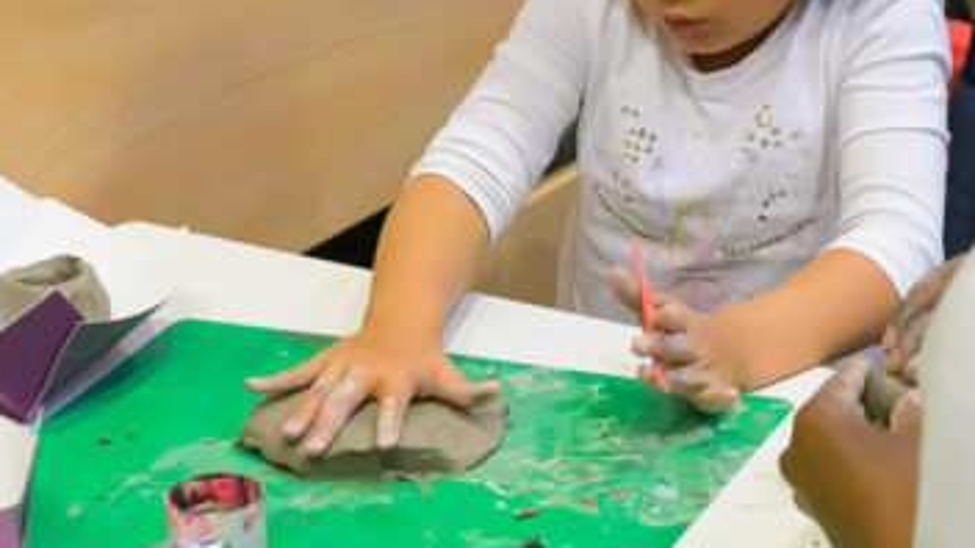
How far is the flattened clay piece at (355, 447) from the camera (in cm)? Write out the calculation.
Endpoints: (240, 433), (504, 437)
True size ≈ 16.2 cm
Size in the image = √((504 - 240)² + (437 - 433)²) = 264 px
Focal length ≈ 1890 px
Distance from the camera = focal length × true size / size in the image = 1890 × 16.2 / 264 = 116.0 cm
